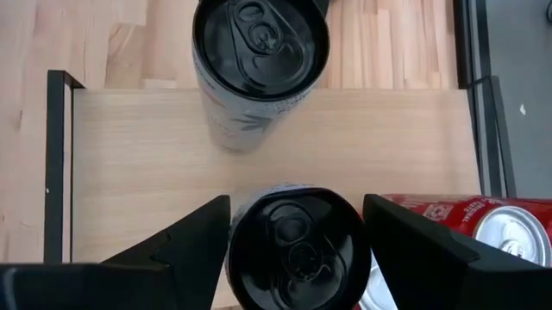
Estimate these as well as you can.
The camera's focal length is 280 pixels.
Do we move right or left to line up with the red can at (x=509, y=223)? right
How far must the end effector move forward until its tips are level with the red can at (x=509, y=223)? 4.0 cm
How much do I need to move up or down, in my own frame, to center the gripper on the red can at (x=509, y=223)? 3.6 cm down
